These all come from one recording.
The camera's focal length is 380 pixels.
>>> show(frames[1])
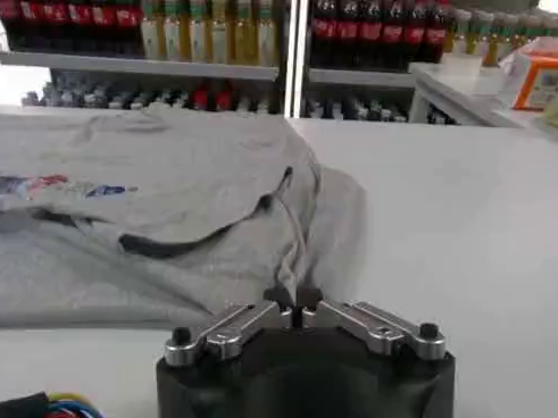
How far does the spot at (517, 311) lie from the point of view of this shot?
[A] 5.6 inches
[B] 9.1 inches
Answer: B
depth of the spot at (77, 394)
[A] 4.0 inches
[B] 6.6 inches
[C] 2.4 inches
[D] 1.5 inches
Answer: B
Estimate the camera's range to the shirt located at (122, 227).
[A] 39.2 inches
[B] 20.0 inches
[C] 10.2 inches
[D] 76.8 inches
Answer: C
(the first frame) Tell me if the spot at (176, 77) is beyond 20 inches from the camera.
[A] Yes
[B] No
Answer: A
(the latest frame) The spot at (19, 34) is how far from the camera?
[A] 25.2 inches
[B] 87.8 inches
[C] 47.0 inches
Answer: C
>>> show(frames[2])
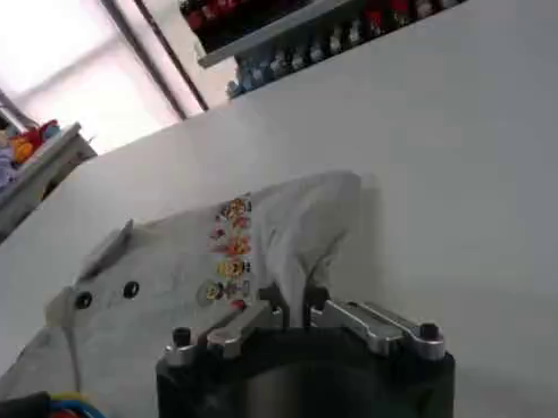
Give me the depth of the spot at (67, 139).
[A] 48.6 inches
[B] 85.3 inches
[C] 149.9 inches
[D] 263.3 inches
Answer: A
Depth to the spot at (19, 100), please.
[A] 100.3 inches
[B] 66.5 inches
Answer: A
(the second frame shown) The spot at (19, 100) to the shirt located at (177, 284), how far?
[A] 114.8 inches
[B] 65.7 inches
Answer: A
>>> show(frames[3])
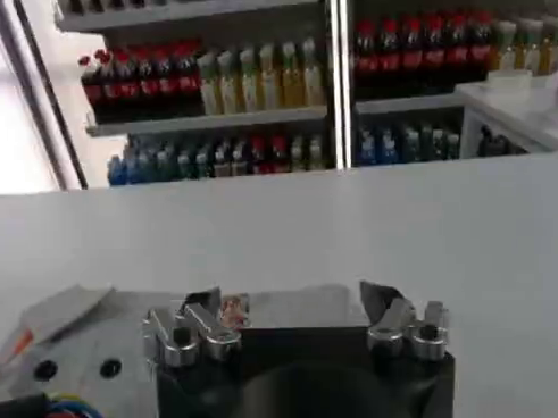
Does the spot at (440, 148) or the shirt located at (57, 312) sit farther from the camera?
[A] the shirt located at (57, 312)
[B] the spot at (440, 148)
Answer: B
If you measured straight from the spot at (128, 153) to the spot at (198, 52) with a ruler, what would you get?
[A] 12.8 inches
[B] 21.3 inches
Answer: B
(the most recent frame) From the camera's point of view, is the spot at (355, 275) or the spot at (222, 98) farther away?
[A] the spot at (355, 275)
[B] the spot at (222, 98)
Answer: B
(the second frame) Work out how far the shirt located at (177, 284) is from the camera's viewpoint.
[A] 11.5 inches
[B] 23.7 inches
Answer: A
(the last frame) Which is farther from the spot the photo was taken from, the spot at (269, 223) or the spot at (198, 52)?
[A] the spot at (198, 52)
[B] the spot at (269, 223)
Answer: A
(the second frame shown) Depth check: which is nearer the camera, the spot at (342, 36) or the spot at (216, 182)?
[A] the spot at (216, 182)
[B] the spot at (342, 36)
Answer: A
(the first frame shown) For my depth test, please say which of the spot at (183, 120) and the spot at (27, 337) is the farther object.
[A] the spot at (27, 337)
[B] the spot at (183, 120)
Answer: B
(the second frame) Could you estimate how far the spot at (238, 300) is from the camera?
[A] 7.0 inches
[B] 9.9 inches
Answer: B
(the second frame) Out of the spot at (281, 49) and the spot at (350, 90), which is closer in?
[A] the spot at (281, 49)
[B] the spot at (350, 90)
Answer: B
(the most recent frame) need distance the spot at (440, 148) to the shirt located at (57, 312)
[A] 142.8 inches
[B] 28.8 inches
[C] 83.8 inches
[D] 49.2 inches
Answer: D
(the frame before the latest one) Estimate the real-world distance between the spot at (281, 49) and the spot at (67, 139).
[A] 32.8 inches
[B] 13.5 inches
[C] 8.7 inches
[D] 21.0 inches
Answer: A
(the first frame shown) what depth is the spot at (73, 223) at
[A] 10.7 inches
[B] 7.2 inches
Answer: A
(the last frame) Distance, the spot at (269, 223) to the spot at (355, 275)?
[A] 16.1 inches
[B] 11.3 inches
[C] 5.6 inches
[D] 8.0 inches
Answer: C
